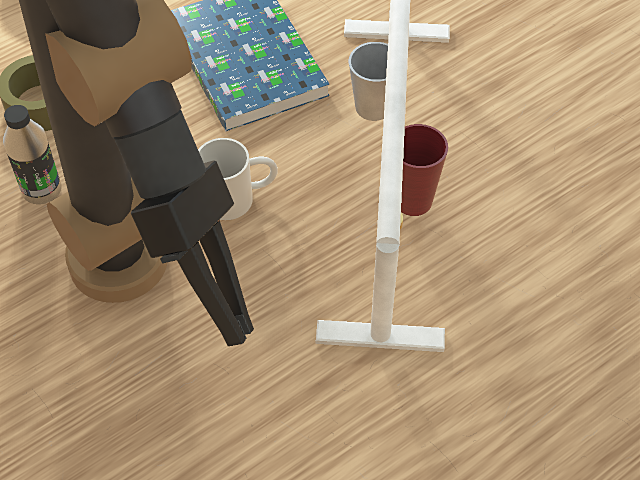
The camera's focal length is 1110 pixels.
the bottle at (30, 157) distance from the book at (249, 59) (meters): 0.37
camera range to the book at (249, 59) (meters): 1.63
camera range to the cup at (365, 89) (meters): 1.43
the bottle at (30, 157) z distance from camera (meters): 1.44
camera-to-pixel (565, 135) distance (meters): 1.58
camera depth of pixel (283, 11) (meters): 1.69
